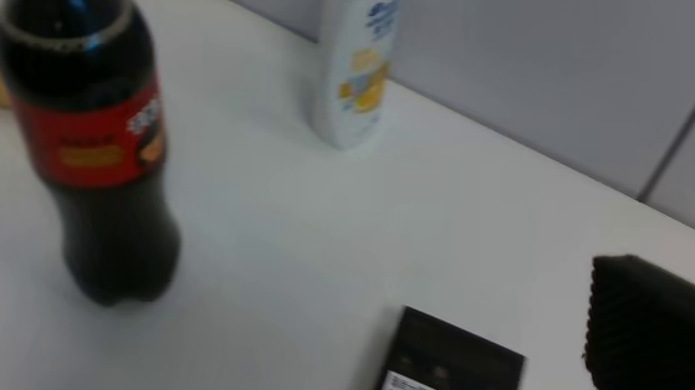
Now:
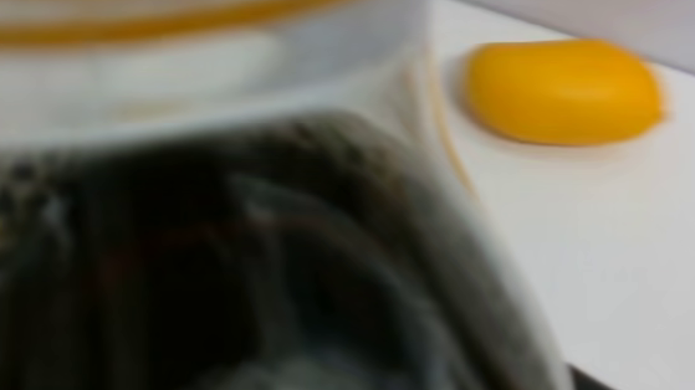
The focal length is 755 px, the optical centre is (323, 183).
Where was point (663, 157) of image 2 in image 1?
out of view
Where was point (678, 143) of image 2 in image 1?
out of view
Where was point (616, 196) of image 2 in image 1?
out of view
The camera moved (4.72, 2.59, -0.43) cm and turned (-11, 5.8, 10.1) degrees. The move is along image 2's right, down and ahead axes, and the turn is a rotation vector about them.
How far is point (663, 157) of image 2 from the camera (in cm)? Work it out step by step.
Match in image 1: out of view, so can't triangulate
Depth ≈ 43.0 cm
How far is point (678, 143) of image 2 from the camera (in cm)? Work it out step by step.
Match in image 1: out of view, so can't triangulate
Depth ≈ 43.5 cm
